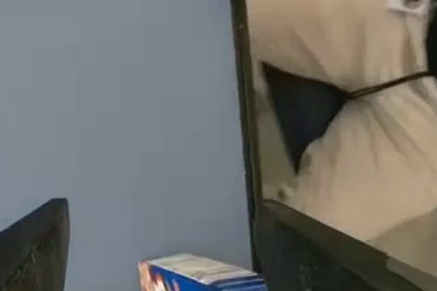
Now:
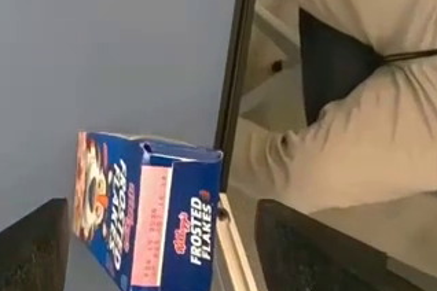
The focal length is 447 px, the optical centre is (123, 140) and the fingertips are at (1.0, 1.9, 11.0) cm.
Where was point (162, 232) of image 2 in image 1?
out of view
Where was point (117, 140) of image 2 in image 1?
[189, 282]
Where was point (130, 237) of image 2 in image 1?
out of view
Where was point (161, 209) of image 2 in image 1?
out of view
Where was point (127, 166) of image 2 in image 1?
out of view
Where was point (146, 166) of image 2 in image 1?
out of view
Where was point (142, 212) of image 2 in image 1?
out of view
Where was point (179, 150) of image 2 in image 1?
[251, 289]
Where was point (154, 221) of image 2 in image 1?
out of view
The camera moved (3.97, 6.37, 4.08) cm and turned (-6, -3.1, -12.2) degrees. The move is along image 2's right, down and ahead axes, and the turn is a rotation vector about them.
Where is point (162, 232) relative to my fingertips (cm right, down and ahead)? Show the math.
Same point in image 1: out of view, so can't triangulate
Estimated depth ≈ 19.6 cm
Right of the camera = (x − centre x) × depth ÷ focal length = (162 − 123) × 19.6 ÷ 447 = 1.7 cm
Down from the camera = (y − centre y) × depth ÷ focal length = (232 − 140) × 19.6 ÷ 447 = 4.0 cm
Offset = (right, down, depth) − fingertips = (1.7, 4.0, 19.6) − (1.0, 1.9, 11.0) = (0.7, 2.1, 8.6) cm
Between the fingers? no
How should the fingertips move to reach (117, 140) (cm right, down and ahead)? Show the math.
Same point in image 1: (189, 282)
Lens distortion: small
Without the rotation = (189, 282) rotated by (6, 3.1, 12.2) degrees = (185, 246)
Parallax in y = 246 − 140 = 106 px
Pixels from centre = 246 − 140 = 106 px
Depth = (focal length × move down − pixels from centre × move ahead) ÷ parallax = (447 × 6.37 − 106 × 4.08) ÷ 106 = (2847.39 − 432.48) ÷ 106 = 2414.91 ÷ 106 = 22.8 cm
Right of the camera = (x − centre x) × depth ÷ focal length = (117 − 123) × 22.8 ÷ 447 = -0.3 cm
Down from the camera = (y − centre y) × depth ÷ focal length = (140 − 140) × 22.8 ÷ 447 = 0.0 cm
Offset = (right, down, depth) − fingertips = (-0.3, 0.0, 22.8) − (1.0, 1.9, 11.0) = (-1.3, -1.9, 11.8) cm
Between the fingers? no
